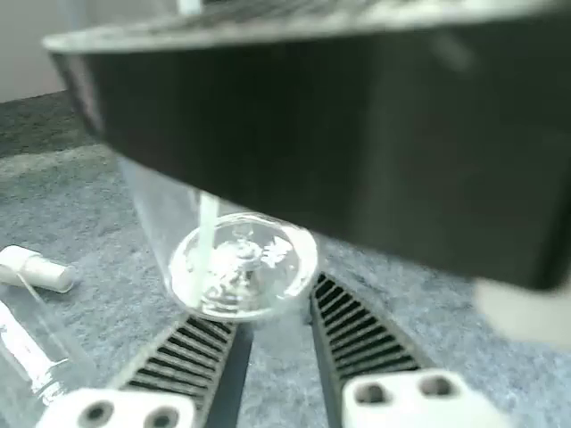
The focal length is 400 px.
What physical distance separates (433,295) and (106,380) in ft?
0.673

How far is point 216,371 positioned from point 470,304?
22.6 cm

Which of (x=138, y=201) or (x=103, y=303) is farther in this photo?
(x=138, y=201)

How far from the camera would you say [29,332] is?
0.769 feet

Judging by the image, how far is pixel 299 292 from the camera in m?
0.114

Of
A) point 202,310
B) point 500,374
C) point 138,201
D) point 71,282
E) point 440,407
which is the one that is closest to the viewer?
point 440,407

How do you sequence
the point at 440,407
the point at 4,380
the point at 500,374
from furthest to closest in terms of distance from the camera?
the point at 500,374
the point at 4,380
the point at 440,407

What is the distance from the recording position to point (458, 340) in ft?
0.813

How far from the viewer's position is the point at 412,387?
77mm

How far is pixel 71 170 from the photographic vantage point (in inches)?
13.21

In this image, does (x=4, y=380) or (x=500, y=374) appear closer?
(x=4, y=380)

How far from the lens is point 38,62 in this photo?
15.63 inches

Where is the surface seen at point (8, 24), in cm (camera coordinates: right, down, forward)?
(-25.2, -17.2, 36.4)

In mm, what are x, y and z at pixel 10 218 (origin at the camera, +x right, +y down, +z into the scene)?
(-201, 4, 295)

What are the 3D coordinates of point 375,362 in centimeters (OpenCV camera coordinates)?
(2.0, 3.3, 9.1)

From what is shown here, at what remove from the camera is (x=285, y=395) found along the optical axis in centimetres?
21.8

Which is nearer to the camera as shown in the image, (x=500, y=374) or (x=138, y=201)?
(x=500, y=374)

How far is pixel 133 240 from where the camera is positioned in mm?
288

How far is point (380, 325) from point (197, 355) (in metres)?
0.045

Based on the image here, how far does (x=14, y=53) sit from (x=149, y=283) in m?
0.285

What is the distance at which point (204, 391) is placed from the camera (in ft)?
0.274

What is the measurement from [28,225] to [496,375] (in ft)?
1.063

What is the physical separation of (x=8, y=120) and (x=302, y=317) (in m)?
0.392
